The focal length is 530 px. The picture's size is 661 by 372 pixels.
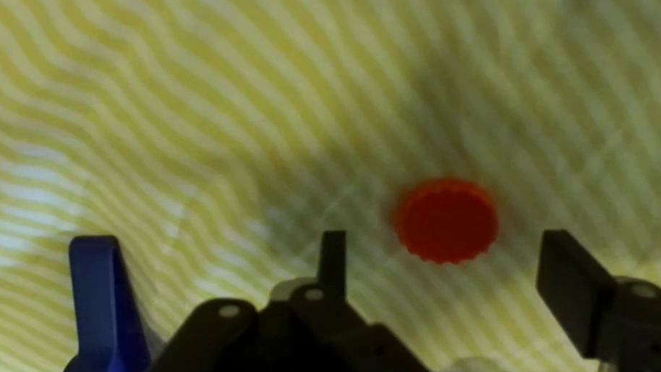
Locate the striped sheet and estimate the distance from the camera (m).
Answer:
(231, 109), 0.147 m

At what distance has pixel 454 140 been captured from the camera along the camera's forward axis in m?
0.149

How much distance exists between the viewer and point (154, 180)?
0.529ft

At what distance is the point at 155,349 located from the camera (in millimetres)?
205

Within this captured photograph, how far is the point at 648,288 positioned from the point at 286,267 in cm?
10.5

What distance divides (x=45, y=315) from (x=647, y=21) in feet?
0.698

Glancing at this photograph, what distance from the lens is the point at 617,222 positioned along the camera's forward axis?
0.160m

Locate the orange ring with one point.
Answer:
[448, 221]

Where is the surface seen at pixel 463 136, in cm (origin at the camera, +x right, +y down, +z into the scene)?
(3.7, -1.4, 14.8)

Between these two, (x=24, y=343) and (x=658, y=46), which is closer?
(x=658, y=46)

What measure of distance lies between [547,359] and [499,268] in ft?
0.157

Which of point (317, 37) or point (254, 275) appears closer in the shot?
point (317, 37)

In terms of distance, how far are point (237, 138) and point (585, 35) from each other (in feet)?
0.314

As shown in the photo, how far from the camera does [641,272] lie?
0.556 feet

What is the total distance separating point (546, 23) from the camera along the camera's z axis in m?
0.130

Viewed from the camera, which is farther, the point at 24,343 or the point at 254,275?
the point at 24,343

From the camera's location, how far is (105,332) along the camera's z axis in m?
0.187

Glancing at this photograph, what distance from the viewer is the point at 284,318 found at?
120mm

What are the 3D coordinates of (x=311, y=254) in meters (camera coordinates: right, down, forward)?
(-0.006, 0.022, 0.173)
